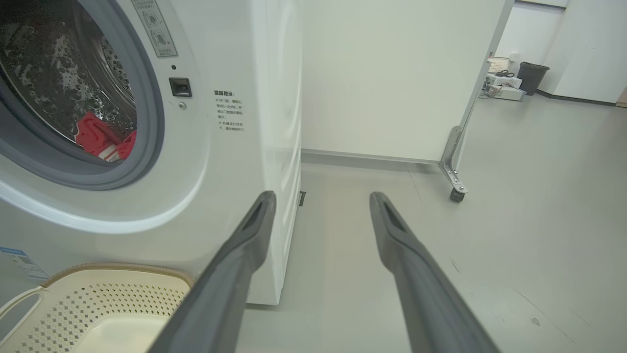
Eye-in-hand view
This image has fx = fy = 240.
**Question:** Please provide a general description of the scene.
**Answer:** The view shows an indoor space with a smooth grey floor, and two dark gripper fingers extend into the frame from below. A white front-loading machine with red fabric inside its drum stands on the left, above a cream-coloured basket. A large white panel on a wheeled stand is positioned behind it, and a dark bin is visible in the background on the right.

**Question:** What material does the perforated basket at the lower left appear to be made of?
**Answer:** The basket appears to be made of plastic.

**Question:** Please report the distance between the lens and the washing machine at (x=234, y=147). Measure in cm. Round it. Just the number.
**Answer:** 28

